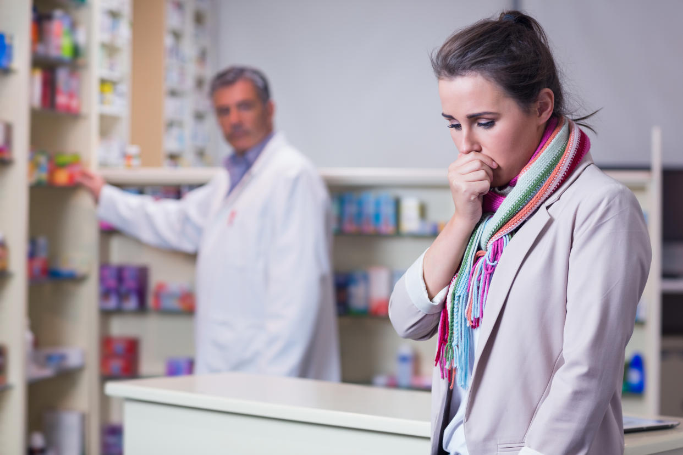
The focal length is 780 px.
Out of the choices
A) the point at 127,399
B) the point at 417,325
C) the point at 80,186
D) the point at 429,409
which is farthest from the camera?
the point at 80,186

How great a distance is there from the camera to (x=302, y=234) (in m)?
3.24

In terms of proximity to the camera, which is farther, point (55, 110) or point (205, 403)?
point (55, 110)

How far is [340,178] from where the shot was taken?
3746mm

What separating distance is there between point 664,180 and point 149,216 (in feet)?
12.2

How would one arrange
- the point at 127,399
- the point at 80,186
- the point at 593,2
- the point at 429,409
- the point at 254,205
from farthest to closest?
the point at 593,2 > the point at 80,186 > the point at 254,205 > the point at 127,399 > the point at 429,409

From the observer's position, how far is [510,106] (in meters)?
1.29

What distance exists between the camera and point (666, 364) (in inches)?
205

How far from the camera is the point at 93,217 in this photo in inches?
156

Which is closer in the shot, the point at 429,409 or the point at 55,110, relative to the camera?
the point at 429,409

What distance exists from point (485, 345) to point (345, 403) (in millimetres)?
630

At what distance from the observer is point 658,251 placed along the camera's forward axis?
375 centimetres

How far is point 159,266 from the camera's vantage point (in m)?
4.06

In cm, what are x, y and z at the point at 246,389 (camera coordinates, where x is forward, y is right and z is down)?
(203, -25, 42)

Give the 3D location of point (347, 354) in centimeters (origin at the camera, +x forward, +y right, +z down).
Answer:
(389, 3, 63)

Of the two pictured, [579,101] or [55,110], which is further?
[55,110]

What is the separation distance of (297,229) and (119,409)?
1624 mm

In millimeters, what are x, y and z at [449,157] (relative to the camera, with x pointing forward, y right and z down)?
(6691, 922, -594)

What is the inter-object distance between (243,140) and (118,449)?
70.7 inches

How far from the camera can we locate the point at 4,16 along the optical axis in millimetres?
3355

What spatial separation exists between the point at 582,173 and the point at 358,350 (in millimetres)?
2698

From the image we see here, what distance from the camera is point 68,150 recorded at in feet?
12.8

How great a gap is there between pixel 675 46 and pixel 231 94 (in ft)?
13.8
